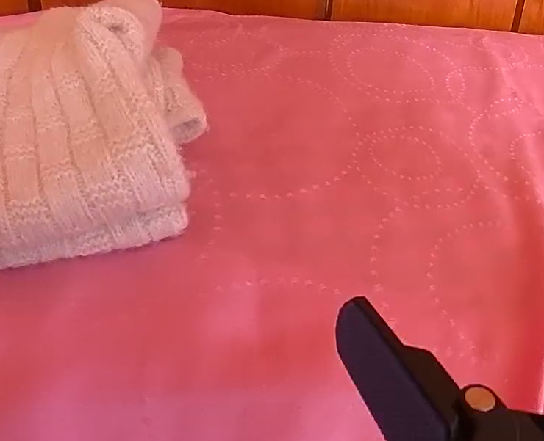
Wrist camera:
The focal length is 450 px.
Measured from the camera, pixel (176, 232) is 20.8 centimetres away.
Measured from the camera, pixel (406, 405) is 8.5 centimetres away.
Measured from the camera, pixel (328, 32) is 45.2 centimetres away.
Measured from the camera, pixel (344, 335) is 11.5 centimetres away.
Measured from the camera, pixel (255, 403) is 15.8 centimetres away.
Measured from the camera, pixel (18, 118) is 19.0 centimetres away.
